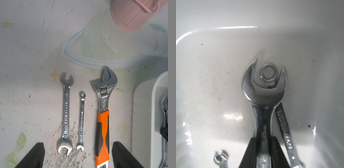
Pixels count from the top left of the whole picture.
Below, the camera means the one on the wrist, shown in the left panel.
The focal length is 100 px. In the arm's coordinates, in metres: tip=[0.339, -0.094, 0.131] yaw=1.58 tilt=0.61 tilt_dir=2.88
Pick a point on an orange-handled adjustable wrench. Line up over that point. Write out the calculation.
Orange-handled adjustable wrench: at (103, 113)
Where the gripper would land: (67, 116)
Error right in the picture ≈ 0.073 m
Error up in the picture ≈ 0.004 m
Picture right, in the arm's axes = (cos(yaw), sin(yaw)) = (cos(1.58), sin(1.58)) = (-0.009, 1.000)
Picture up, in the arm's axes = (-sin(yaw), cos(yaw)) = (-1.000, -0.009)
Move = error right × picture right + error up × picture up = 0.073 × (-0.009, 1.000) + 0.004 × (-1.000, -0.009) = (-0.005, 0.073) m
Goal = tip + move = (0.339, -0.094) + (-0.005, 0.073) = (0.334, -0.021) m
Distance to move = √((-0.005)² + 0.073²) = 0.073 m
Lined up to begin with (within 0.02 m)? 0.073 ≥ 0.02, so no
